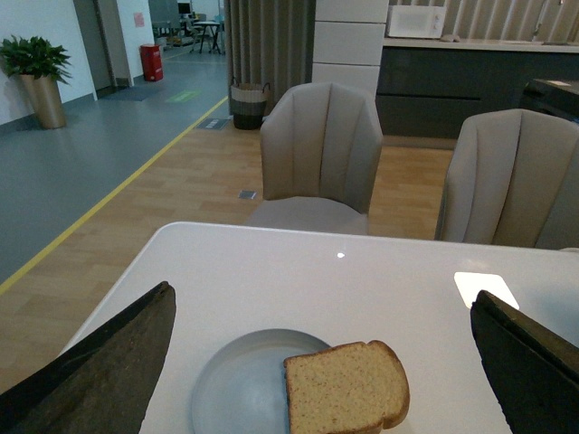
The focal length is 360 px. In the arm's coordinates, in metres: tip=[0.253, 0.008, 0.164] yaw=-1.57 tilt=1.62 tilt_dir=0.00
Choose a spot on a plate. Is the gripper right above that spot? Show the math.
Plate: pixel (236, 381)
Going straight down, the gripper lands: below the image
Error right in the image ~ -0.069 m
Error up in the image ~ 0.243 m
Image right, in the arm's axes = (cos(yaw), sin(yaw)) = (cos(-1.57), sin(-1.57)) = (0.001, -1.000)
Image up, in the arm's axes = (-sin(yaw), cos(yaw)) = (1.000, 0.001)
Move = error right * image right + error up * image up = -0.069 * (0.001, -1.000) + 0.243 * (1.000, 0.001) = (0.243, 0.069) m
Goal = tip + move = (0.253, 0.008) + (0.243, 0.069) = (0.496, 0.077) m
Distance to move = sqrt(0.243**2 + 0.069**2) = 0.253 m
Lined up (within 0.02 m)? 0.253 >= 0.02, so no
